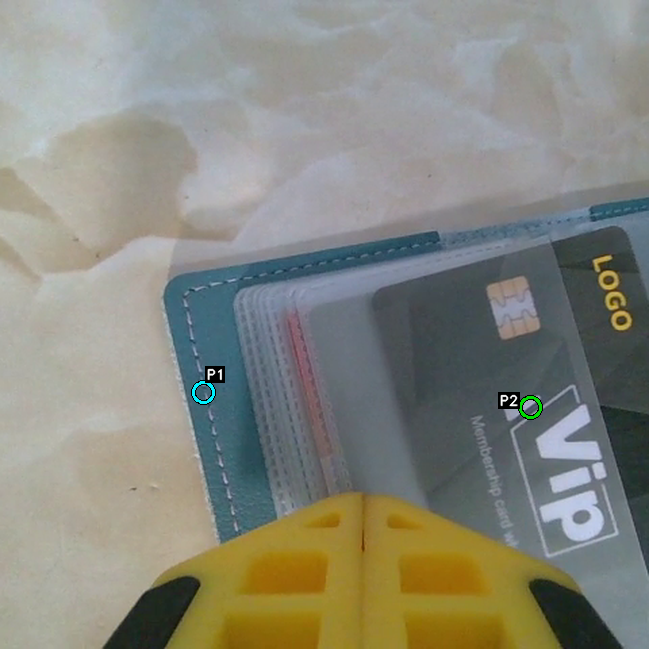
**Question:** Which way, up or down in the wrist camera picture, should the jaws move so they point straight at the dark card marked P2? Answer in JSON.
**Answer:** {"estimate": "up"}

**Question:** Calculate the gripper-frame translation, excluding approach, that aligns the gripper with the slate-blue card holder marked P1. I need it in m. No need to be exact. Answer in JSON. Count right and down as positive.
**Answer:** {"right_m": -0.03, "down_m": -0.02}

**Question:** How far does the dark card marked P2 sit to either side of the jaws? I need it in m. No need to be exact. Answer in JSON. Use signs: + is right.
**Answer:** {"right_m": 0.03}

